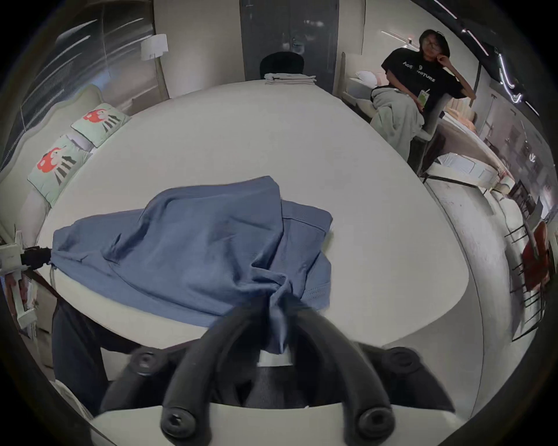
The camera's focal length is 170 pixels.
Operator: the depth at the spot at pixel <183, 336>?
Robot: 0.117 m.
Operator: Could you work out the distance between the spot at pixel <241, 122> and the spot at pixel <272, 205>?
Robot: 0.298 m.
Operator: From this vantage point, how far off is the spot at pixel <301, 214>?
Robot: 0.180 m.
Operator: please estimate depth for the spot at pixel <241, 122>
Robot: 0.360 m.
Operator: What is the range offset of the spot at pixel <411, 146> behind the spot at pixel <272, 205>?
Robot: 0.613 m.
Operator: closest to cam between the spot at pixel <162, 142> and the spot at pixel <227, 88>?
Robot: The spot at pixel <162, 142>.
